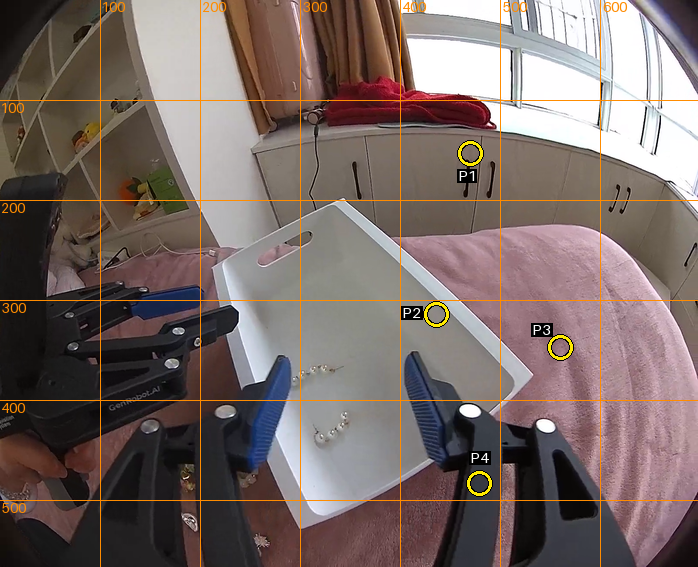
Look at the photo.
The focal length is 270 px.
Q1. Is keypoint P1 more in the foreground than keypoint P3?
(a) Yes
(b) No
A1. b

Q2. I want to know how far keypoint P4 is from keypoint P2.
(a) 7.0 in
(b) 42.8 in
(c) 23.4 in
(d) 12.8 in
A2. a

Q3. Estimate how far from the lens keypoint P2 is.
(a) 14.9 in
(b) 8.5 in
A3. b

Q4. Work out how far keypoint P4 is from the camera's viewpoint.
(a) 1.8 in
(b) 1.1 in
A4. a

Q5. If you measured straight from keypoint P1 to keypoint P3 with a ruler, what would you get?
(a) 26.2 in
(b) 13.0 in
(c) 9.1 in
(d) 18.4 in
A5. a

